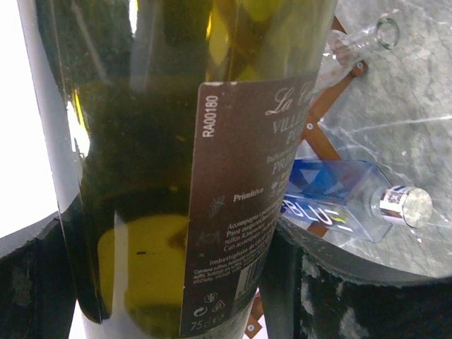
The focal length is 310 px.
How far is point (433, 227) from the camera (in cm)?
30.2
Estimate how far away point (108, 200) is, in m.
0.069
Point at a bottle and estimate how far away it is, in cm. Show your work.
Position in the image: (341, 195)
Opposite edges: (349, 234), (369, 163)
Apparent size = sqrt((369 - 349)^2 + (234 - 163)^2) = 74 px
True size: about 7.5 cm
Depth = focal length * true size / apparent size = 310 * 7.5 / 74 = 31.4 cm
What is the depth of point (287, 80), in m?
0.062
